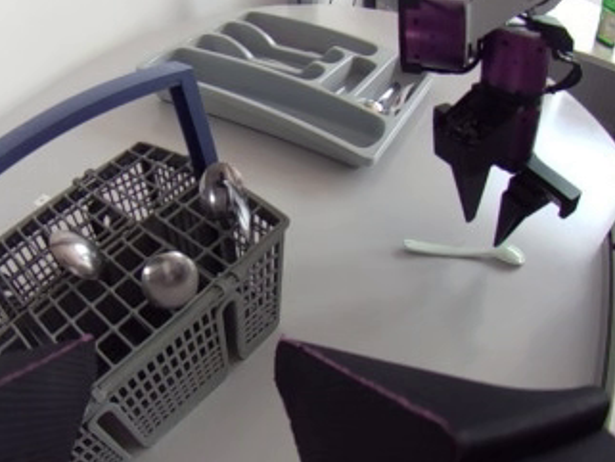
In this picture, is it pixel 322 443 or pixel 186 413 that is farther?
pixel 186 413

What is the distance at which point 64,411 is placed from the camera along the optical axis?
0.239 ft

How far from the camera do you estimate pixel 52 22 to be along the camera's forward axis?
24.23 inches

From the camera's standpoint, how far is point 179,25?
0.834m

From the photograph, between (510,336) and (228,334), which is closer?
(228,334)

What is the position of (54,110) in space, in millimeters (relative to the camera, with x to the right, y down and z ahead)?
(-115, -59, 172)

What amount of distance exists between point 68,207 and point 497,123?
12.60 inches

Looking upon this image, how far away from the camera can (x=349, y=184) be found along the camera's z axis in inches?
18.81

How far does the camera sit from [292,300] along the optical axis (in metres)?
0.370

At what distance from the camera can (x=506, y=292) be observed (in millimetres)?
389

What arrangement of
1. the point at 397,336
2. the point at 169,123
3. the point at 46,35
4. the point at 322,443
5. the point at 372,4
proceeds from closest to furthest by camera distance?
the point at 322,443
the point at 397,336
the point at 169,123
the point at 46,35
the point at 372,4

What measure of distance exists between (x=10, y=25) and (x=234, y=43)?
384 mm

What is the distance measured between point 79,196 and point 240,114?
0.935 feet

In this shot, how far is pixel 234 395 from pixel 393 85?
51.3cm

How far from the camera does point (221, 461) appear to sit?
27.0cm

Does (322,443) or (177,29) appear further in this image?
(177,29)

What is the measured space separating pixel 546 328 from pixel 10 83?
0.837 m

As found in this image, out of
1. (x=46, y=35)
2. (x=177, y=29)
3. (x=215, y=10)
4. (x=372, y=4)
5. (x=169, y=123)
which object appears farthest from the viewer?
(x=372, y=4)

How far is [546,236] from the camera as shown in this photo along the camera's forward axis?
0.444 meters

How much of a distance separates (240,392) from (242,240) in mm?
131

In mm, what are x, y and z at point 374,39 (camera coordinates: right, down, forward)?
(147, -362, 780)

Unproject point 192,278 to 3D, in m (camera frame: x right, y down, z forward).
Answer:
(-0.055, 0.023, 0.203)

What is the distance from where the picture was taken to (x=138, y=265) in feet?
0.799
